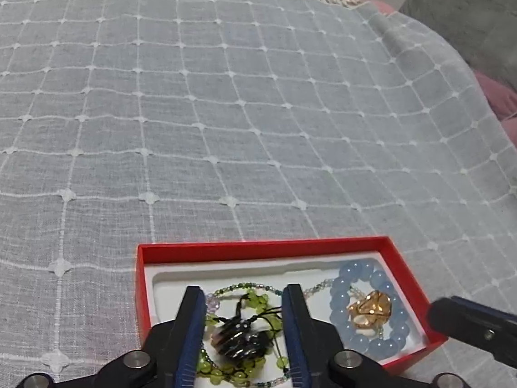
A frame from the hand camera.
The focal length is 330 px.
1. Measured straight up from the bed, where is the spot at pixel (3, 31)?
~4.1 centimeters
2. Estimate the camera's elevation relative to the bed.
~19.6 centimeters
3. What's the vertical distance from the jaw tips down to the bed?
~8.8 centimeters
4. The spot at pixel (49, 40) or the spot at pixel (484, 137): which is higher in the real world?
the spot at pixel (484, 137)
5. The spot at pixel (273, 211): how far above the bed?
~0.0 centimeters
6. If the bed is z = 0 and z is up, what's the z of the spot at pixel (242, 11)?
~10.0 centimeters
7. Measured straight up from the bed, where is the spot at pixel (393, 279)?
~4.0 centimeters
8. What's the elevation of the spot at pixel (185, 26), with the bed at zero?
~6.2 centimeters
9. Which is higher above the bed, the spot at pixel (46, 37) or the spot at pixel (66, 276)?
the spot at pixel (46, 37)
